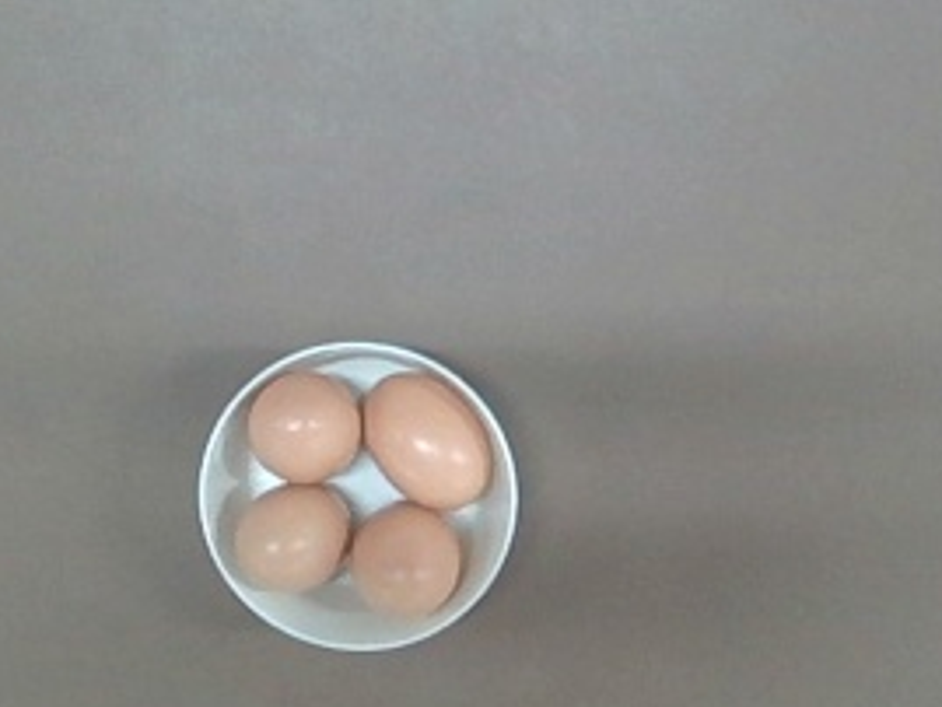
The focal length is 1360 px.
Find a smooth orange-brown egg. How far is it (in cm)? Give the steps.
Pixel: (404, 551)
Edge pixels: (351, 560), (460, 560)
Size in the image = 460 − 351 = 109 px
Actual size ≈ 4.1 cm
Distance from the camera = focal length × actual size ÷ size in the image = 1360 × 4.1 ÷ 109 = 51.2 cm
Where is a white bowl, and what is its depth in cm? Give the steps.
Pixel: (327, 614)
Edge pixels: (201, 497), (516, 497)
Size in the image = 516 − 201 = 315 px
Actual size ≈ 12.0 cm
Distance from the camera = focal length × actual size ÷ size in the image = 1360 × 12.0 ÷ 315 = 51.8 cm
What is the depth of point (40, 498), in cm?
55.5
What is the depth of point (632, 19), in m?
0.53
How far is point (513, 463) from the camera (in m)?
0.55
